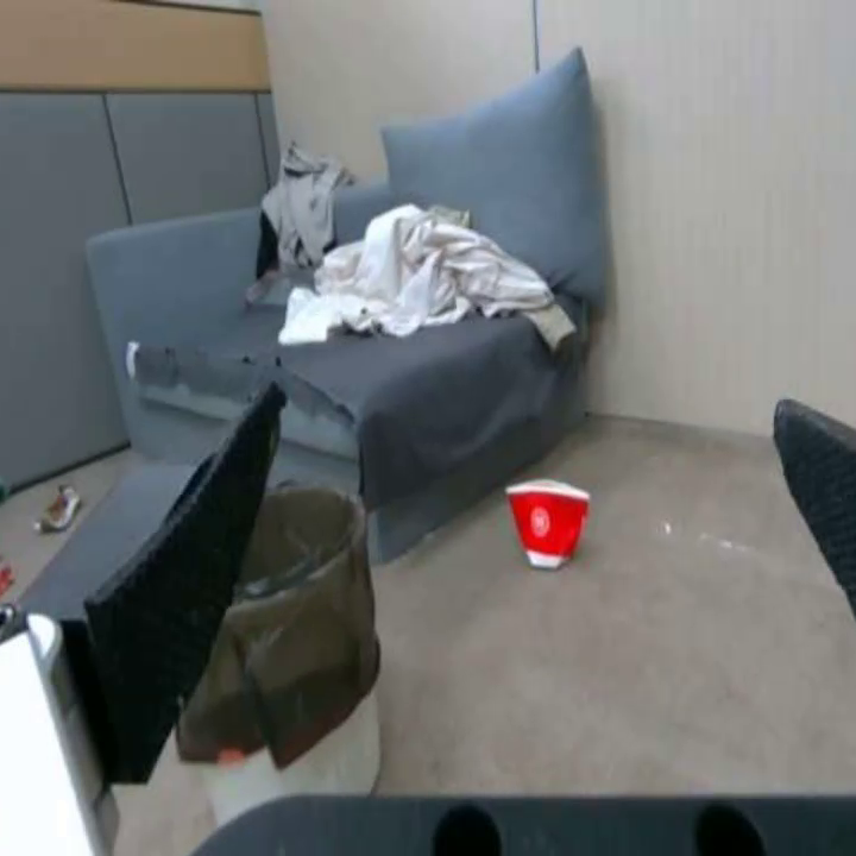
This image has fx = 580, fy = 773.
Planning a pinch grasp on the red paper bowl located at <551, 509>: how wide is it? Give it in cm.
around 12.5 cm
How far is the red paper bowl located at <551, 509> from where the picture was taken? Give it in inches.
around 39.7 in
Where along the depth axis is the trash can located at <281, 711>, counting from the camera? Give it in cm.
around 55.5 cm
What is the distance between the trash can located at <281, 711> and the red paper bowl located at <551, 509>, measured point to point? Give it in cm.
around 55.7 cm
